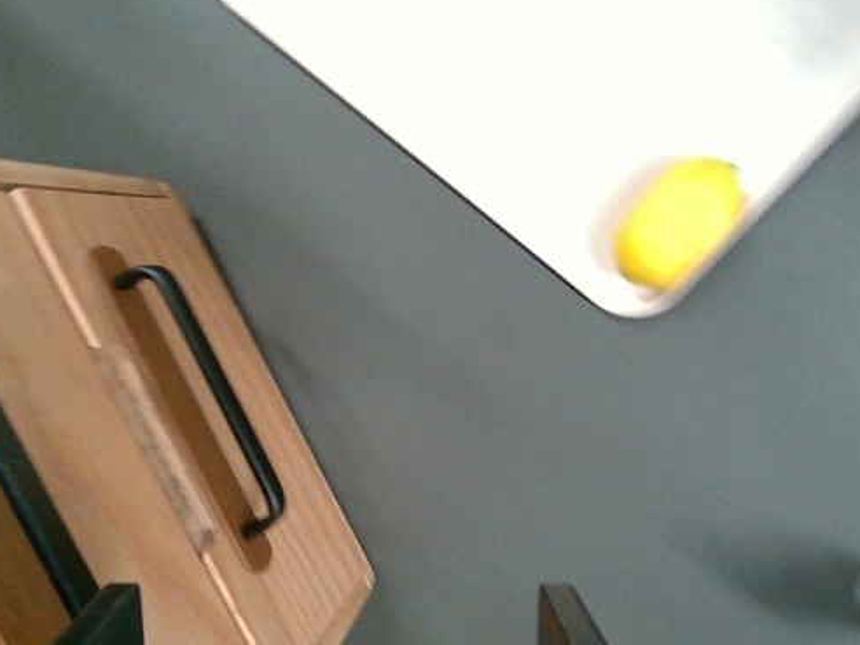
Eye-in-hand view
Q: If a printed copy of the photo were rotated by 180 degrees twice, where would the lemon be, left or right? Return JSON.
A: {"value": "right"}
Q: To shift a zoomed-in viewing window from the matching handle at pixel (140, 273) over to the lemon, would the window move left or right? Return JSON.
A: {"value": "right"}
